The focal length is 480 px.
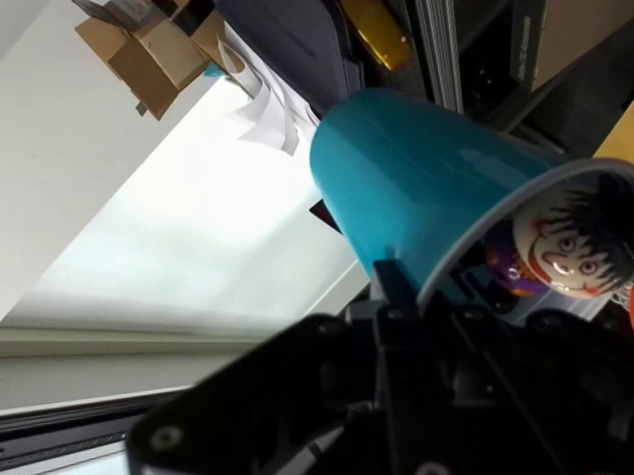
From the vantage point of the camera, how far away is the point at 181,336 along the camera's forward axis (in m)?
2.97

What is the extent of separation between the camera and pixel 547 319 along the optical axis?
0.396ft

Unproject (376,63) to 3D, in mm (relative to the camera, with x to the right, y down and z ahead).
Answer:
(69, -204, 568)

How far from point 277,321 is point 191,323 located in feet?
2.87

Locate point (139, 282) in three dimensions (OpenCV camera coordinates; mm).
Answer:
(-847, 213, 2305)

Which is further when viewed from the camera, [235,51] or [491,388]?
[235,51]

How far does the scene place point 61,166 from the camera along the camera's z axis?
4.602 feet

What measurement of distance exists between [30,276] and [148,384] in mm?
1121

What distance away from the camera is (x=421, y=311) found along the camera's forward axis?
0.14m

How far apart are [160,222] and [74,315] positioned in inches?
23.37

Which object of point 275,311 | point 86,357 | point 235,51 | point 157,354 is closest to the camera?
point 235,51

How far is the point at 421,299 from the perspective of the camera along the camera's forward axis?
0.14 metres

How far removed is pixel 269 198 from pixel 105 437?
4.734 ft

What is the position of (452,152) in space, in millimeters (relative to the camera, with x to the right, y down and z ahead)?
(44, -28, 160)

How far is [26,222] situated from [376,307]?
5.256ft

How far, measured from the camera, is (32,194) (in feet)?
4.61

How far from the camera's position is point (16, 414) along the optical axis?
1890 mm

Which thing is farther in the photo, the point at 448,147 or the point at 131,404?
the point at 131,404

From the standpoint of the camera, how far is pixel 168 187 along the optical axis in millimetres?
1992

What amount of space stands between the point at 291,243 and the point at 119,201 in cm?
125.0

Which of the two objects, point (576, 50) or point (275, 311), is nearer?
point (576, 50)

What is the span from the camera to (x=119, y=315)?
239.5 centimetres

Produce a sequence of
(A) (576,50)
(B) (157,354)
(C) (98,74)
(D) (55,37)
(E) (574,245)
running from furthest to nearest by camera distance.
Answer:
(B) (157,354)
(C) (98,74)
(D) (55,37)
(A) (576,50)
(E) (574,245)
